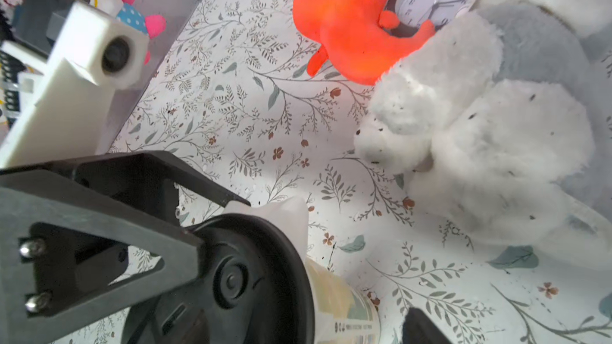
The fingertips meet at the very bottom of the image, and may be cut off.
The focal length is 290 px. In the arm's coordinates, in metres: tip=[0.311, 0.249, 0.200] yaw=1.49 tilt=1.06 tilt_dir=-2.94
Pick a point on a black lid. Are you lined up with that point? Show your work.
Black lid: pixel (249, 291)
Where the gripper would land if it went straight down: (406, 338)
Offset right in the picture ≈ -0.025 m
Offset up in the picture ≈ 0.011 m
Picture right, in the arm's axes = (cos(yaw), sin(yaw)) = (cos(1.49), sin(1.49)) = (0.081, 0.997)
Picture up, in the arm's axes = (-sin(yaw), cos(yaw)) = (-0.997, 0.081)
Move = offset right · picture right + offset up · picture up = -0.025 · (0.081, 0.997) + 0.011 · (-0.997, 0.081) = (-0.013, -0.024) m
Target = tip + move = (0.311, 0.249) + (-0.013, -0.024) = (0.298, 0.225) m
Length of the move = √((-0.013)² + (-0.024)²) = 0.027 m
Lined up (within 0.02 m)? 0.027 ≥ 0.02, so no
